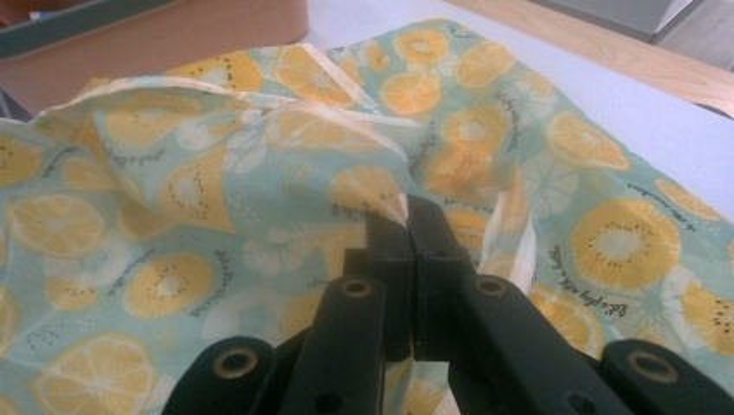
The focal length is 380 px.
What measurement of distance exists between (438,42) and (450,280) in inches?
10.85

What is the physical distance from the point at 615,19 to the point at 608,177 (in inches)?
64.72

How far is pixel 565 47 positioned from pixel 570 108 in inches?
7.45

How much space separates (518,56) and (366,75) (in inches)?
5.66

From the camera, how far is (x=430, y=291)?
7.9 centimetres

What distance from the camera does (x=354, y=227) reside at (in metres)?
0.115

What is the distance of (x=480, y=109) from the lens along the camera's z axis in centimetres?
25.7

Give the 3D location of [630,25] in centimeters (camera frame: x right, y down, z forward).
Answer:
(99.9, -68.8, 140.8)

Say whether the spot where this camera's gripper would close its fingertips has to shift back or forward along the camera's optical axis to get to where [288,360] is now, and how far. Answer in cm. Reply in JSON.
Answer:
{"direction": "back", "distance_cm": 5.1}

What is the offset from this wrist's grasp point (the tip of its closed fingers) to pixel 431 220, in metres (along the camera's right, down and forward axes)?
(0.008, -0.003, -0.017)

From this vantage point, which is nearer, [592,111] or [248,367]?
[248,367]

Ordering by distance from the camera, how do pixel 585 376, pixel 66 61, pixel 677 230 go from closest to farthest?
pixel 585 376 < pixel 677 230 < pixel 66 61

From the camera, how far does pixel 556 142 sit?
0.707 feet

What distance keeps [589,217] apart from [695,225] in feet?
0.142

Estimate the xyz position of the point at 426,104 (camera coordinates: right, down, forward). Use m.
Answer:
(0.043, -0.074, 0.270)

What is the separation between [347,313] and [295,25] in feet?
1.139

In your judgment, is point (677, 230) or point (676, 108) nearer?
point (677, 230)

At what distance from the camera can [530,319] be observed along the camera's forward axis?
63 mm

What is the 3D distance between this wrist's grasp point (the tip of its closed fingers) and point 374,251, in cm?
3.0

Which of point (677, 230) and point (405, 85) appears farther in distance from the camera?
point (405, 85)

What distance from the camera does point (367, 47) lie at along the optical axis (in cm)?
31.4

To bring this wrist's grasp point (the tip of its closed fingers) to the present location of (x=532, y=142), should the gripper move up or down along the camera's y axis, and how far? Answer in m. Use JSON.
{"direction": "up", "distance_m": 0.045}

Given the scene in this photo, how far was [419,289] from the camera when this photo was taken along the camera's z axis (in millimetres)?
80

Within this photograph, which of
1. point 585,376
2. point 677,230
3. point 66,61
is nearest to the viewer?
point 585,376

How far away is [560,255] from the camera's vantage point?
19.2 cm

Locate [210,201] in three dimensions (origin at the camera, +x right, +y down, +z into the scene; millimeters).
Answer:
(-58, -2, 139)

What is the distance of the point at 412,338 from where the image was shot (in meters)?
0.082
